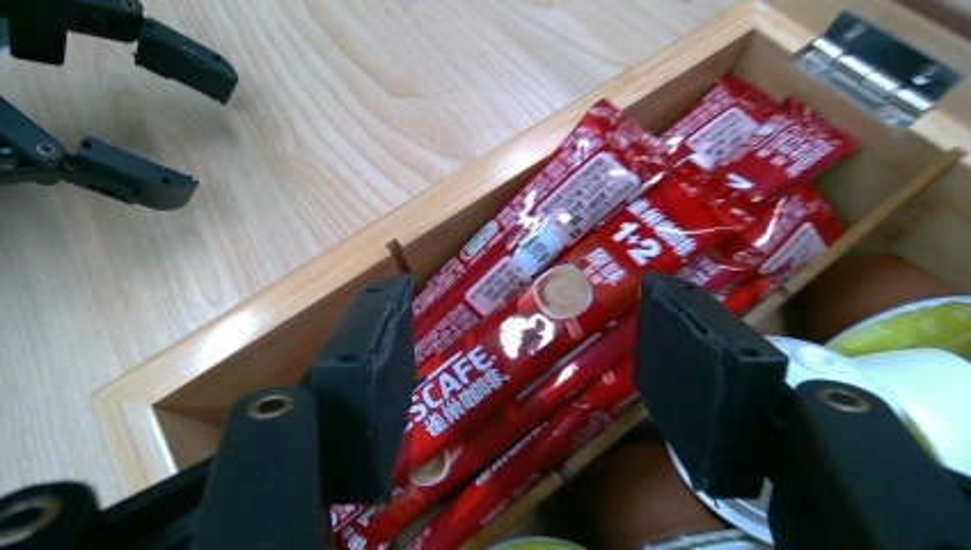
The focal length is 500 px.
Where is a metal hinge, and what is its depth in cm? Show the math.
Pixel: (894, 81)
Edge pixels: (825, 34), (933, 106)
Apparent span = sqrt((933 - 825)^2 + (106 - 34)^2) = 130 px
Real span ≈ 3.7 cm
Distance = focal length * real span / apparent span = 500 * 3.7 / 130 = 14.2 cm
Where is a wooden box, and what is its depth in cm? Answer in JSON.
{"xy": [186, 383], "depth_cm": 11.6}
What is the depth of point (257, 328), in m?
0.121
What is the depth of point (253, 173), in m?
0.239
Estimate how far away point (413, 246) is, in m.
0.132
